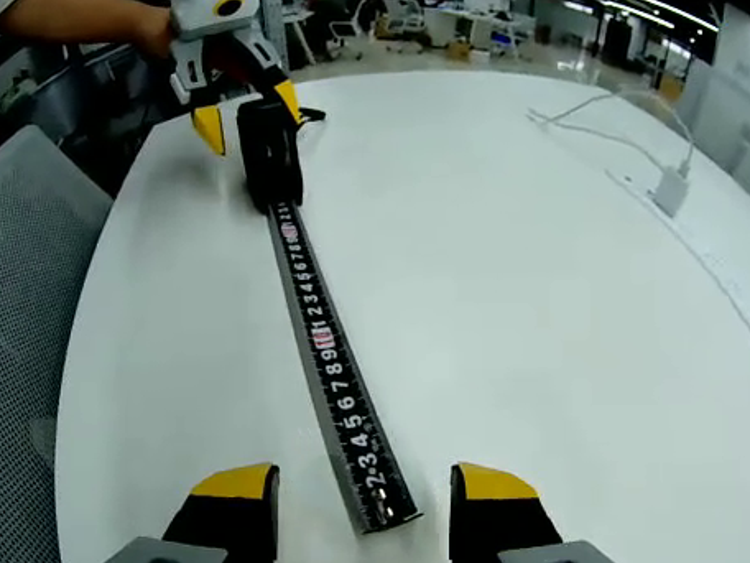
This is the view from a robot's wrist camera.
1. Would a 11mm slot accommodate the tape measure at (369, 476) widthwise? (Y/N)
N
2. At what distance from the camera does the tape measure at (369, 476) appear in millimetres? Just the number.
137
